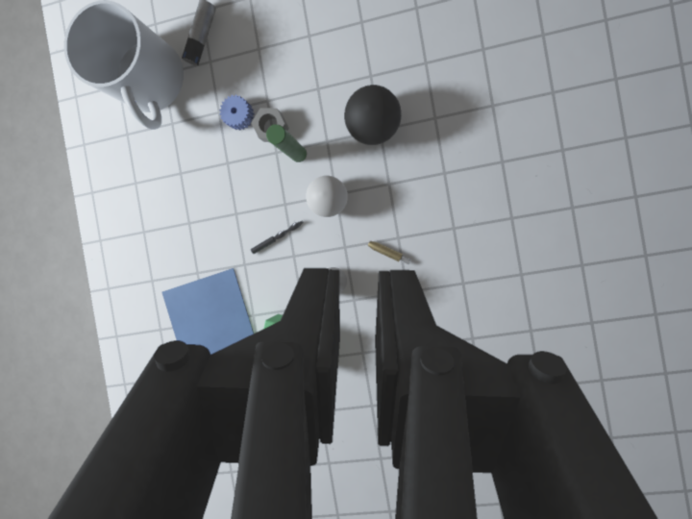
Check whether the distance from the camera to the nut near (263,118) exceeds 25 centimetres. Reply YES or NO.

YES

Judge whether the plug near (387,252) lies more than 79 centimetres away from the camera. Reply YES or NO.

NO

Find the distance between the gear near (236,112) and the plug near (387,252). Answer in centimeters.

The straight-line distance between the gear near (236,112) and the plug near (387,252) is 22.0 centimetres.

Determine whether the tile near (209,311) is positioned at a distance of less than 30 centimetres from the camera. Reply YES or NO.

NO

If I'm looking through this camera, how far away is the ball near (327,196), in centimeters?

Relative to the camera, the ball near (327,196) sits at a depth of 39.6 centimetres.

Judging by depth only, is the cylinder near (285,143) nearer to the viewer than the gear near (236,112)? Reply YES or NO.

YES

